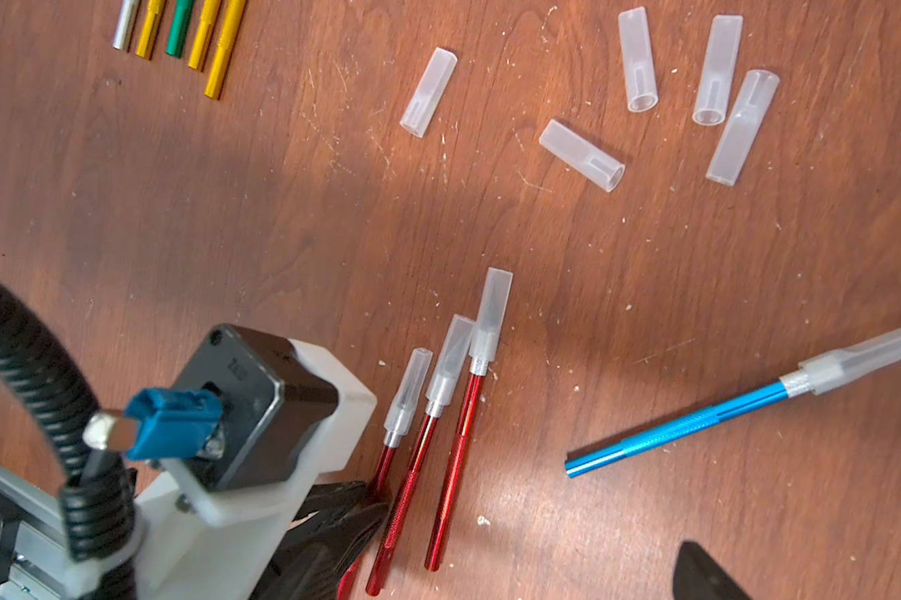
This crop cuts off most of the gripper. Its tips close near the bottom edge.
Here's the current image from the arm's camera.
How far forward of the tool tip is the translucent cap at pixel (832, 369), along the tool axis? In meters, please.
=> 0.084 m
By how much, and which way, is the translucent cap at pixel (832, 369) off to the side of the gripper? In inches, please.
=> 4.8 in right
